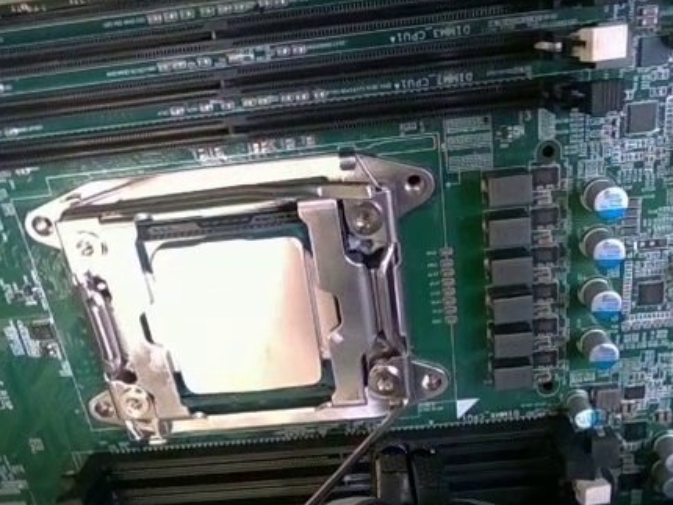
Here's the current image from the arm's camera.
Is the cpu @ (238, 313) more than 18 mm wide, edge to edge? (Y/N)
Y.

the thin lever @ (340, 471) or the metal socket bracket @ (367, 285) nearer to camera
The metal socket bracket.

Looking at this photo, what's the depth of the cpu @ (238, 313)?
156 mm.

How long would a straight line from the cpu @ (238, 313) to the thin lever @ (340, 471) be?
57 mm.

